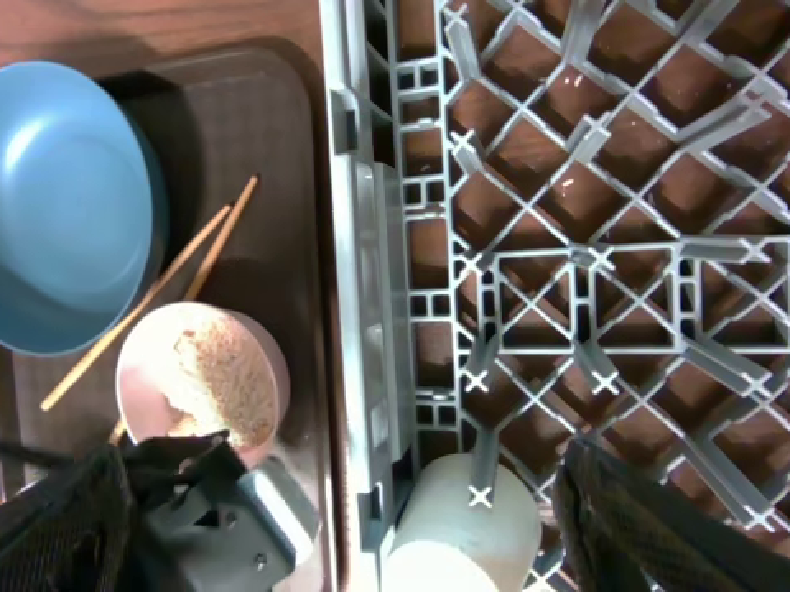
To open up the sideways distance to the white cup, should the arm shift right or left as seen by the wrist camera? Left
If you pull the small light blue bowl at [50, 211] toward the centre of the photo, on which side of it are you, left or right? Right
